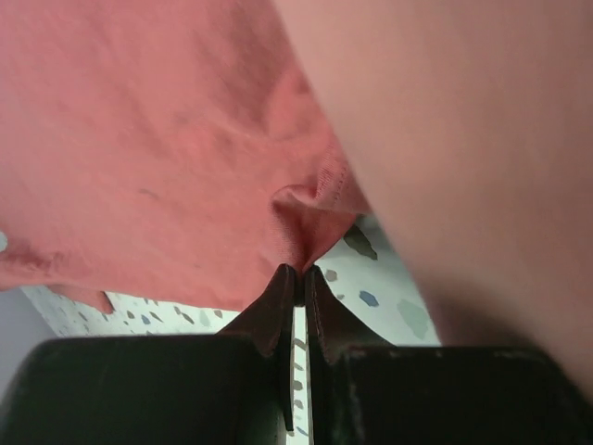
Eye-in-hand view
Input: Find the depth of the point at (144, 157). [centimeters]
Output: about 21.3 cm
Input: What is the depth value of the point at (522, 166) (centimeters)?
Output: about 6.1 cm
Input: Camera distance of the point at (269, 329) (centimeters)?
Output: about 8.0 cm
